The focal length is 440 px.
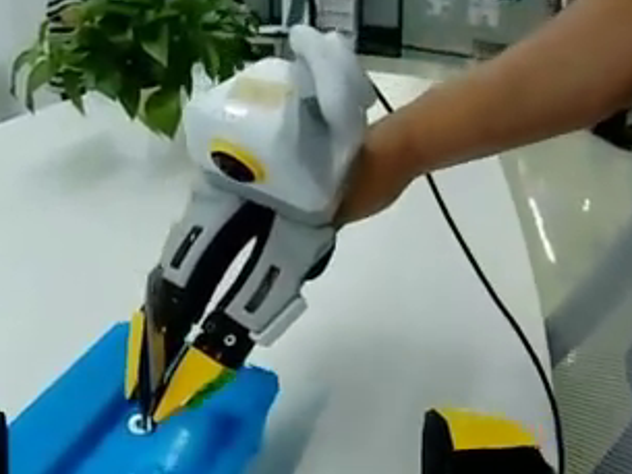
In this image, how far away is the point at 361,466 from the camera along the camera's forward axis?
0.847 ft

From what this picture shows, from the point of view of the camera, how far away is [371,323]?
38.5cm

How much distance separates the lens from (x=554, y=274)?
202.8cm

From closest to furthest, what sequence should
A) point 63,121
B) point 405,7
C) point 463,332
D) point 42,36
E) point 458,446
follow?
point 458,446 → point 463,332 → point 42,36 → point 63,121 → point 405,7

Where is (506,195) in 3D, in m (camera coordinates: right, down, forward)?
(0.317, -0.063, 0.670)

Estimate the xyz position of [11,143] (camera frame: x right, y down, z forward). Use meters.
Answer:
(-0.647, -0.203, 0.762)

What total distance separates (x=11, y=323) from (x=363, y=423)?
12.39 inches

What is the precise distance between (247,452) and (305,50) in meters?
0.220

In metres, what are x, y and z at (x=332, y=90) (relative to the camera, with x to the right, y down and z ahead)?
(0.008, -0.058, 0.170)

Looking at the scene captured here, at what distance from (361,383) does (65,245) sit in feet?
1.182

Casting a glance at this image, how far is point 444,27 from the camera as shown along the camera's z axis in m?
5.463

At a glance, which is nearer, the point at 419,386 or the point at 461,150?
the point at 461,150

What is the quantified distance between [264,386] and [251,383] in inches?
0.41

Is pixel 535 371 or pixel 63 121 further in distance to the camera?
pixel 63 121

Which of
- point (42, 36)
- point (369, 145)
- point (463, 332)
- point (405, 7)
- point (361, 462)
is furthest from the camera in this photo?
point (405, 7)

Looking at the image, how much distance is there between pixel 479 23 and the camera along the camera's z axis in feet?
17.404

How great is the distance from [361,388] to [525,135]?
0.210 meters

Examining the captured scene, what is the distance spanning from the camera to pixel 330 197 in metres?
0.198

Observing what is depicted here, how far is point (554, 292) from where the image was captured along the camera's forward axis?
1899 mm

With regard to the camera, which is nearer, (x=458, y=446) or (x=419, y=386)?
(x=458, y=446)

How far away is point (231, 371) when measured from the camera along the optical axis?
204 millimetres

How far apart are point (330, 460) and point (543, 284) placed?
2.035 m

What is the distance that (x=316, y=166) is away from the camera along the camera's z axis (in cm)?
18.6
